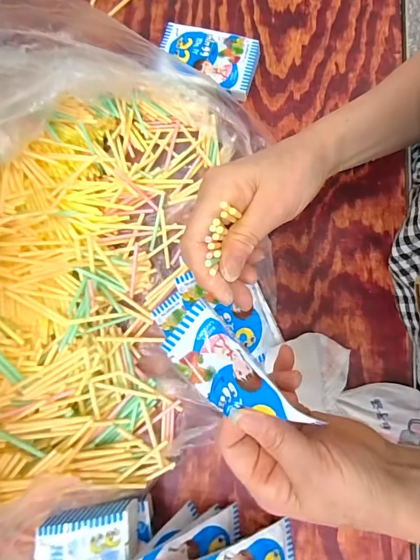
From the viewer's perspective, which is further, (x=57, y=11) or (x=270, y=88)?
(x=270, y=88)

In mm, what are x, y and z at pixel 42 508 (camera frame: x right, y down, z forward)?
(-124, 173, 371)

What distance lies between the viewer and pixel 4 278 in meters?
0.388

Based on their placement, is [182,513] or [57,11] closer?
[57,11]

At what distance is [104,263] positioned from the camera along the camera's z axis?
0.406 meters

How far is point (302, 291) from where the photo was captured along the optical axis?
15.23 inches

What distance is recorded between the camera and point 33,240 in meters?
0.391

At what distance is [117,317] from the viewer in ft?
1.319

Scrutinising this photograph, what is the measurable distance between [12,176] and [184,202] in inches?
6.27

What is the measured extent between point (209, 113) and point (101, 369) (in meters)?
0.272

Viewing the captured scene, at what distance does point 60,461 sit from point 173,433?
0.298ft

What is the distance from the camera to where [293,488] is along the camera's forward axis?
251mm

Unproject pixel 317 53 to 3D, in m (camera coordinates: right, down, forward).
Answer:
(0.128, -0.270, 0.399)

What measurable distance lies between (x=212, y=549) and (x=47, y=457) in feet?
0.509

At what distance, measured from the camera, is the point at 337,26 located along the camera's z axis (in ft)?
1.306

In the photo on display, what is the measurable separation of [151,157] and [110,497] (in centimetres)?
31.4

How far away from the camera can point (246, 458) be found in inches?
10.24

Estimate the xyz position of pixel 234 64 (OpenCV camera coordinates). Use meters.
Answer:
(0.028, -0.240, 0.389)

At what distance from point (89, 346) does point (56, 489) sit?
112mm

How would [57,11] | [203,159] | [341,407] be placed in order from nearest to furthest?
[57,11] < [341,407] < [203,159]

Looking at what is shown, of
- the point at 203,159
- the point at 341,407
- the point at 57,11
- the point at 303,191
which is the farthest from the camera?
the point at 203,159

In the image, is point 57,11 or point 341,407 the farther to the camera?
point 341,407

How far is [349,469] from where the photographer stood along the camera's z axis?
240 mm
